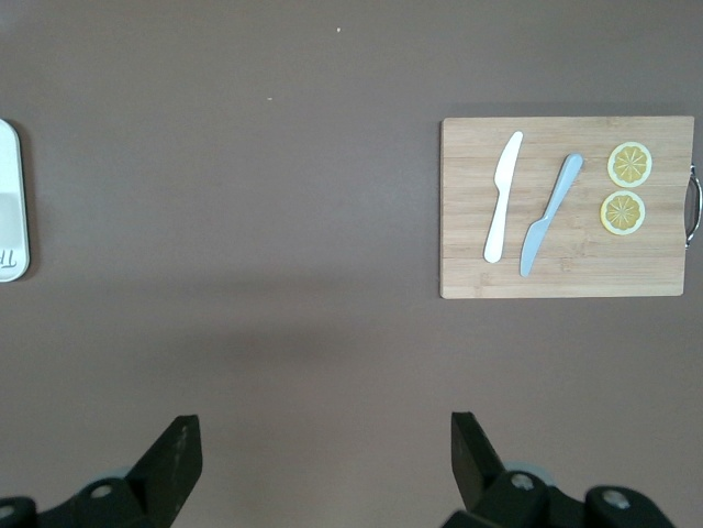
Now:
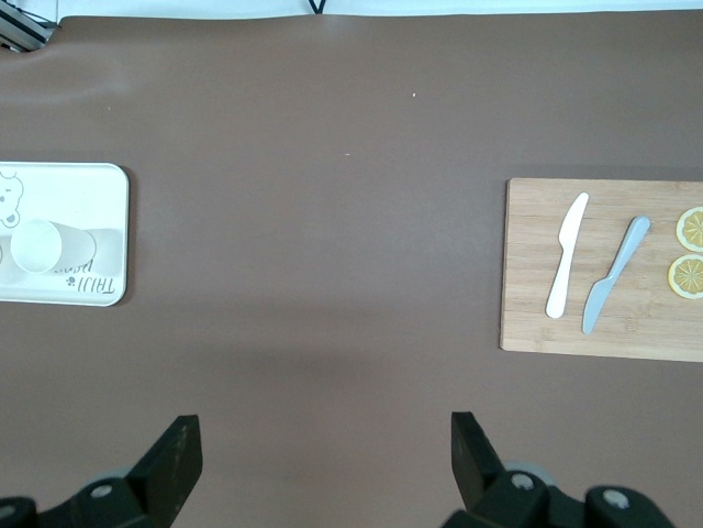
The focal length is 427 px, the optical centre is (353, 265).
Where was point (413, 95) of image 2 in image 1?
[337, 29]
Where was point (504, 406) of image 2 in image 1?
[447, 354]
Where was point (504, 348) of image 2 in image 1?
[445, 296]
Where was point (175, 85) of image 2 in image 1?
[62, 20]
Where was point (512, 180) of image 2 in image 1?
[445, 121]
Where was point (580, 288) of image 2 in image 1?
[517, 231]
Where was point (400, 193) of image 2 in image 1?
[329, 139]
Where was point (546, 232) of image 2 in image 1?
[482, 174]
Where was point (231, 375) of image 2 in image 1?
[160, 346]
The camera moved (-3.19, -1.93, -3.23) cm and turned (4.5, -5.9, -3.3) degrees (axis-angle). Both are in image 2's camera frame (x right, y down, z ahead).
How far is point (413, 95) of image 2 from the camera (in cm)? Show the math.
Match in image 1: (337, 29)
Lens distortion: small
Corrected for the turn = (337, 29) rotated by (-4.5, 5.9, 3.3) degrees = (393, 71)
Parallax in y = 71 − 95 = -24 px
Pixels from centre = 71 − 265 = -194 px
Depth = (focal length × move down − pixels from centre × move ahead) ÷ parallax = (427 × (-1.93) − (-194) × (-3.23)) ÷ (-24) = (-824.11 − 626.62) ÷ (-24) = -1450.73 ÷ (-24) = 60.4 cm
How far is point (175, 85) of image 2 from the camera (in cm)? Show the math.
Match in image 1: (62, 20)
Lens distortion: small
Corrected for the turn = (62, 20) rotated by (-4.5, 5.9, 3.3) degrees = (144, 62)
Parallax in x = 144 − 175 = -31 px
Pixels from centre = 144 − 353 = -209 px
Depth = (focal length × move right − pixels from centre × move ahead) ÷ parallax = (427 × (-3.19) − (-209) × (-3.23)) ÷ (-31) = (-1362.13 − 675.07) ÷ (-31) = -2037.2 ÷ (-31) = 65.7 cm
